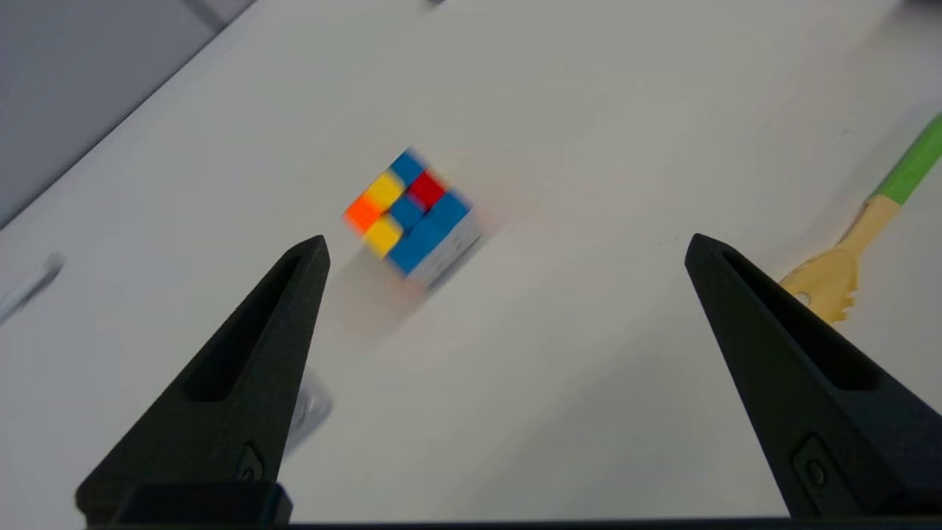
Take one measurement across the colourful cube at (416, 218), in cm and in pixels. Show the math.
Real size ≈ 5.6 cm
Opposite edges: (379, 257), (448, 187)
Apparent size = √((448 - 379)² + (257 - 187)²) = 98 px
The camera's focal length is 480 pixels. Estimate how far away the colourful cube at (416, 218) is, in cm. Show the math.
Distance = focal length × real size / apparent size = 480 × 5.6 / 98 = 27.4 cm
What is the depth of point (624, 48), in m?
0.330
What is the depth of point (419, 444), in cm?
30.8
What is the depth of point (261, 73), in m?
0.374
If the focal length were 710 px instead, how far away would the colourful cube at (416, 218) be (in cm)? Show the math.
Distance = focal length × real size / apparent size = 710 × 5.6 / 98 = 40.6 cm
